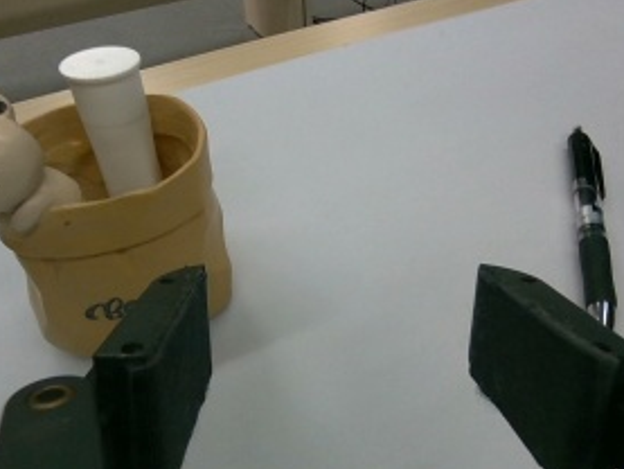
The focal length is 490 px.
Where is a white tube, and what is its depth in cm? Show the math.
Position in the image: (116, 113)
Edge pixels: (86, 130), (147, 106)
Size in pixels = sqrt((147 - 86)**2 + (130 - 106)**2) = 66 px
Real size ~ 2.3 cm
Distance from the camera = focal length * real size / size in pixels = 490 * 2.3 / 66 = 17.1 cm
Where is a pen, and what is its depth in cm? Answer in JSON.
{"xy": [593, 228], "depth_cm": 22.3}
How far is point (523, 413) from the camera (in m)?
0.085
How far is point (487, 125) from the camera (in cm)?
30.2
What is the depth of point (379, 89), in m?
0.338
